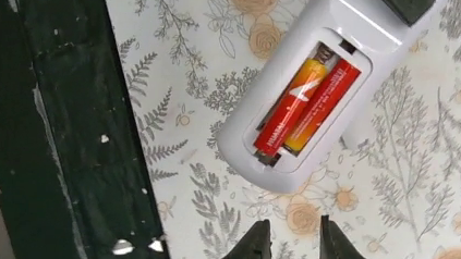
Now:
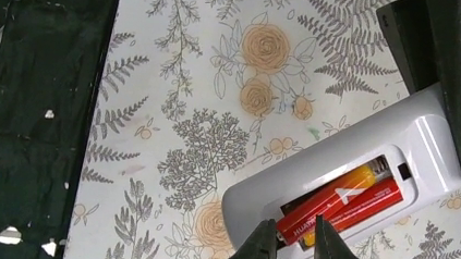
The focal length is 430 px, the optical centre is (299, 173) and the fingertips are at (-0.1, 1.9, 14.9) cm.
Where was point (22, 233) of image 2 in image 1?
[131, 242]
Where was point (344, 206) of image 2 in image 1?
[307, 103]
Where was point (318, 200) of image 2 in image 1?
[282, 108]
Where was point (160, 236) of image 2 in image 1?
[237, 203]
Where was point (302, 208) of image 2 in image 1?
[271, 120]
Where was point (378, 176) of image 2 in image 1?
[329, 63]
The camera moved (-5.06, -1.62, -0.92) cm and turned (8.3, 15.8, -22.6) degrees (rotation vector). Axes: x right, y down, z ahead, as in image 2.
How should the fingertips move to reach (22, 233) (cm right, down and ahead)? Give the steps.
In image 1: (131, 242)
Lens distortion: small
Corrected for the turn = (131, 242) rotated by (-8.3, -15.8, 22.6) degrees = (-62, 213)
Parallax in x = -62 - 22 = -84 px
Pixels from centre = -62 - 299 = -361 px
Depth = (focal length * move right - pixels from centre * move ahead) / parallax = (430 * (-5.06) - (-361) * (-0.92)) / (-84) = (-2175.8 - 332.12) / (-84) = -2507.92 / (-84) = 29.9 cm
Right of the camera ~ -19.5 cm
Down from the camera ~ 4.2 cm
Offset = (right, down, depth) - fingertips = (-19.5, 4.2, 29.9) - (-0.1, 1.9, 14.9) = (-19.4, 2.3, 15.0) cm
If I closed now, would that point be between the fingertips? no
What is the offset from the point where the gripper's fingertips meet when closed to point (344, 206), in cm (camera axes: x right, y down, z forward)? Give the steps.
In image 1: (307, 103)
Lens distortion: small
Corrected for the turn = (307, 103) rotated by (-8.3, -15.8, 22.6) degrees = (204, 149)
Parallax in x = 204 - 344 = -140 px
Pixels from centre = 204 - 299 = -95 px
Depth = (focal length * move right - pixels from centre * move ahead) / parallax = (430 * (-5.06) - (-95) * (-0.92)) / (-140) = (-2175.8 - 87.4) / (-140) = -2263.2 / (-140) = 16.2 cm
Right of the camera = (x - centre x) * depth / focal length = (344 - 299) * 16.2 / 430 = 1.7 cm
Down from the camera = (y - centre y) * depth / focal length = (206 - 173) * 16.2 / 430 = 1.2 cm
Offset = (right, down, depth) - fingertips = (1.7, 1.2, 16.2) - (-0.1, 1.9, 14.9) = (1.8, -0.7, 1.3) cm
If I closed now, would that point be between the fingertips? maybe
